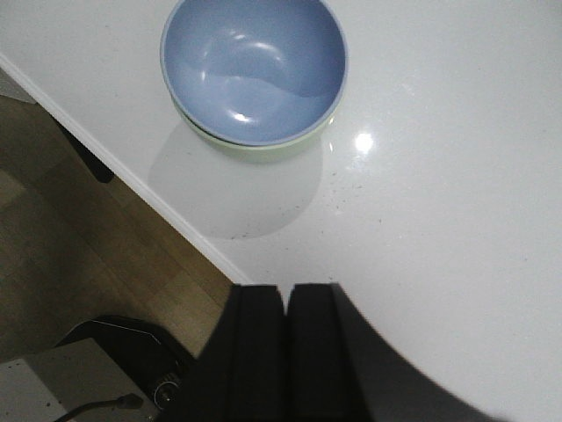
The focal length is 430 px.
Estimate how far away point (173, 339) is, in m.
1.004
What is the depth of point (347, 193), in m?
0.352
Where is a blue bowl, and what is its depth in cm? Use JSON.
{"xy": [255, 68], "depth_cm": 37.1}
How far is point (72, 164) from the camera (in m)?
1.191
